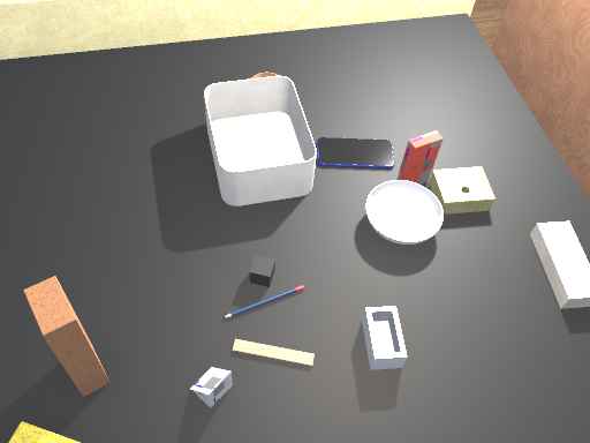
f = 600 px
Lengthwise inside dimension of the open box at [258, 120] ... 230mm
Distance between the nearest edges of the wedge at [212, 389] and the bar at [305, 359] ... 40mm
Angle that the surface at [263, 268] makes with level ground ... 1 degree
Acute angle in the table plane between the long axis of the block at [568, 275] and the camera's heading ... 10 degrees
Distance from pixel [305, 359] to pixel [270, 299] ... 120mm
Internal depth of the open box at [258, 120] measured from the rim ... 95mm
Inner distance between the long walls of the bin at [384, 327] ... 34mm
